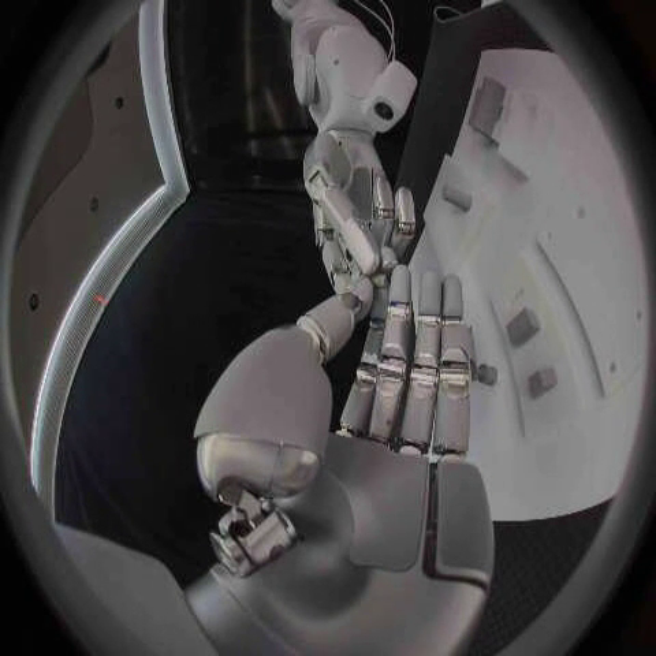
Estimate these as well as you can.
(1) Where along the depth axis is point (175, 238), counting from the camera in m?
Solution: 1.042 m.
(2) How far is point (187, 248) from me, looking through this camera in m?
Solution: 1.007 m.
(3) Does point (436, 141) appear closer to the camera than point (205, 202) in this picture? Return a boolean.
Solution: True
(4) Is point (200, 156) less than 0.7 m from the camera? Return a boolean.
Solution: False
